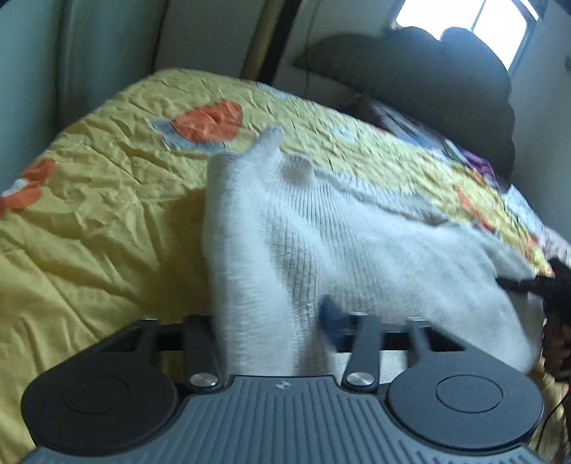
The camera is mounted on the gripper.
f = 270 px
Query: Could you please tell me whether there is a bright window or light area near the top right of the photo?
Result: Yes, there is.
Query: How distant is the surface at (x=424, y=47) from the dark grey pillow seen at (x=428, y=89), in millimeters? Just the number.
Result: 280
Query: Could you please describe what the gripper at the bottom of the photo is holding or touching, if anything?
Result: The gripper appears to be holding or touching the near edge of a pale grey-blue cloth.
Query: I want to know how far the yellow bedspread seen at (x=106, y=213) is from the camera. (Unit: millimeters) Just the number.
Result: 171
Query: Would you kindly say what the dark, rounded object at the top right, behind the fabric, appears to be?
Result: A dark grey pillow or cushion
